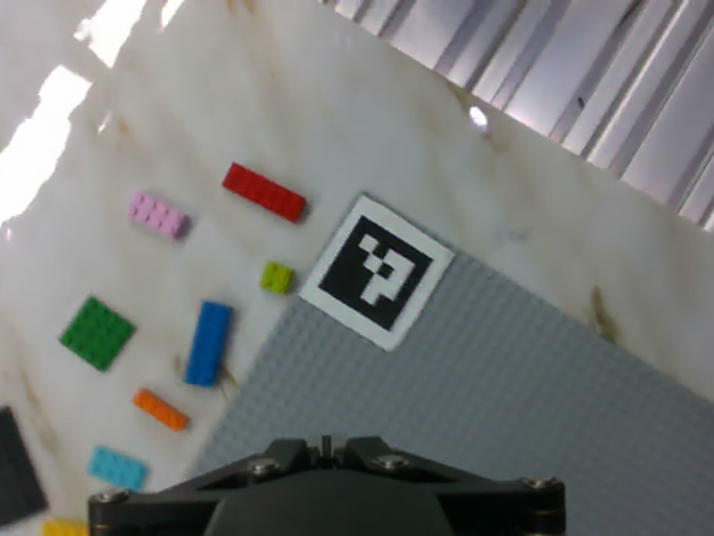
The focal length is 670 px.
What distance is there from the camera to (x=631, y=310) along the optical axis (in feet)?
1.320

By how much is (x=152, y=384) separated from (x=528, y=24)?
0.313m

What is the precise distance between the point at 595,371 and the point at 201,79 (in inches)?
11.46

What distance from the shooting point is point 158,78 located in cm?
40.2

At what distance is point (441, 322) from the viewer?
39.8 centimetres

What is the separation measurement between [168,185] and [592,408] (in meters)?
0.283

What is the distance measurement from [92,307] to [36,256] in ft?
0.153

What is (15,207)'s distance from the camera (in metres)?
0.397

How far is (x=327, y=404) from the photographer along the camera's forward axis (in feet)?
1.298

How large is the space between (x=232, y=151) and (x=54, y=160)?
107 millimetres

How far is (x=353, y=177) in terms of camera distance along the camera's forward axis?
0.403 meters

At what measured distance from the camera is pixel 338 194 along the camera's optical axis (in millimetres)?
402

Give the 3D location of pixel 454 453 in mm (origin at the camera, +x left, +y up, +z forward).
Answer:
(-57, -108, 394)

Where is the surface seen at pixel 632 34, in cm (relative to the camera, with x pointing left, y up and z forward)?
(-16.7, 14.1, 41.3)

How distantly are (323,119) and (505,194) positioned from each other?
11.8 centimetres

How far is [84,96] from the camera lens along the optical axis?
1.315 ft

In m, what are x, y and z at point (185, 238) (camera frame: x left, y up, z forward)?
(0.103, 0.017, 0.399)

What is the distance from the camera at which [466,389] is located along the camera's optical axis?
39.7 centimetres
